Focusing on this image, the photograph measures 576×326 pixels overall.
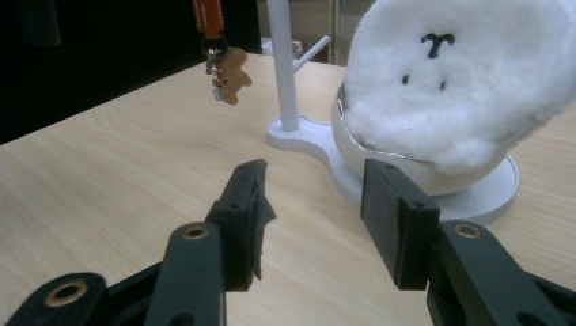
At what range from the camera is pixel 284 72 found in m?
0.305

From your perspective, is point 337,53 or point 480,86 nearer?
point 480,86

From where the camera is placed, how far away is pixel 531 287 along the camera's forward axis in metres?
0.052

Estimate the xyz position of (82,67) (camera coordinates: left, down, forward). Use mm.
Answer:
(525, -245, 750)

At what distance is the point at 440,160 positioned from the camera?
6.76 inches

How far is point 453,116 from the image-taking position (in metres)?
0.173

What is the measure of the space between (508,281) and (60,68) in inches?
36.41

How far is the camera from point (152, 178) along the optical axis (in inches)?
12.37

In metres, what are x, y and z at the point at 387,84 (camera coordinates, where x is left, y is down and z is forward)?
(-0.073, -0.057, 0.214)

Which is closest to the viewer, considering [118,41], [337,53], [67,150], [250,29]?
[67,150]

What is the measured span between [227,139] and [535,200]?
0.314 meters

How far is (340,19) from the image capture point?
1547 mm

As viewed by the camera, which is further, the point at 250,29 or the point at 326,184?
the point at 250,29

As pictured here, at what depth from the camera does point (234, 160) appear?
32.8 cm

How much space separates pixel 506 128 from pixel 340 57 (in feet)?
5.380

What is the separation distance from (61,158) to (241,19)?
1.080 metres

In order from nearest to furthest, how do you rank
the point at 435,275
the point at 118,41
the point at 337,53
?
the point at 435,275
the point at 118,41
the point at 337,53

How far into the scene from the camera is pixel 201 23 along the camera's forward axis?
0.886 feet

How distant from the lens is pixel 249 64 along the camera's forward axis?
592 mm

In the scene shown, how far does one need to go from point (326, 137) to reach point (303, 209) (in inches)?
3.90

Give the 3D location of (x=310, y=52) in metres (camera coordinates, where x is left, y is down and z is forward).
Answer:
(-0.024, -0.114, 0.303)

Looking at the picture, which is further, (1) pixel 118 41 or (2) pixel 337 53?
(2) pixel 337 53

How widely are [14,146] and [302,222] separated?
0.414 metres
